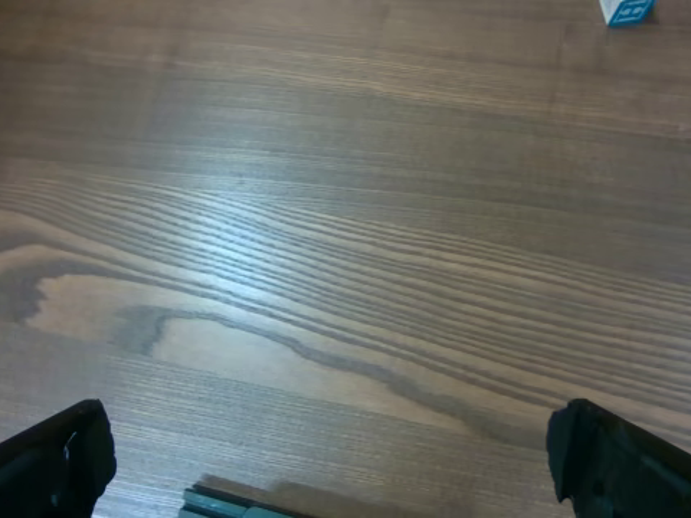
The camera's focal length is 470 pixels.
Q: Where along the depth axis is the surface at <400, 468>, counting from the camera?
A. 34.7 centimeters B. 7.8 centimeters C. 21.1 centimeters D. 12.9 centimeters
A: A.
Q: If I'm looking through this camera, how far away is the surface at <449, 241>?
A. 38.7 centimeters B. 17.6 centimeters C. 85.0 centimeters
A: A.
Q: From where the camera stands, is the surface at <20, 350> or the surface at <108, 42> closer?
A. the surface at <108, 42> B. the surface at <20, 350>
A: B.
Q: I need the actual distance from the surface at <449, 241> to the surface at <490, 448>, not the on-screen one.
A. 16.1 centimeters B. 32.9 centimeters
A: A.
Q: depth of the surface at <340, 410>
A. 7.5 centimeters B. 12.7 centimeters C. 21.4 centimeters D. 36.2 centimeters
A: D.
